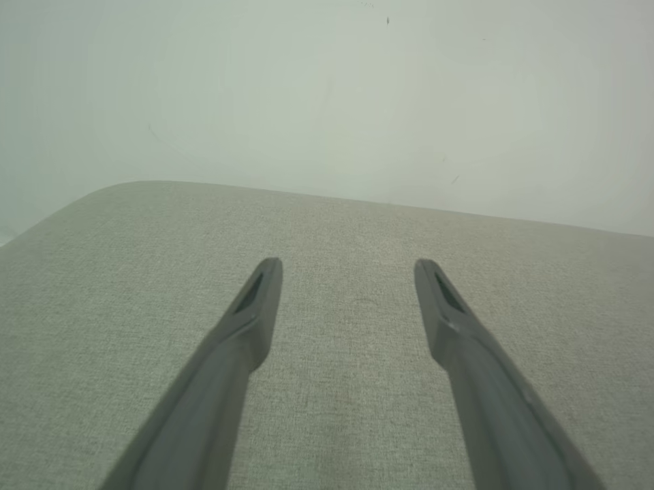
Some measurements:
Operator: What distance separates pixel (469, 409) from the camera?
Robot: 6.8 cm
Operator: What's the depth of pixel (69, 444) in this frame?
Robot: 17.1 cm
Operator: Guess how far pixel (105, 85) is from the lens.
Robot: 58.5 cm
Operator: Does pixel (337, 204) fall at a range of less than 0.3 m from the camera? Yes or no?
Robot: No
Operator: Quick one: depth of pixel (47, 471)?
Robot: 16.0 cm
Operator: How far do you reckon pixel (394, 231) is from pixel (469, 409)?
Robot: 32.9 cm
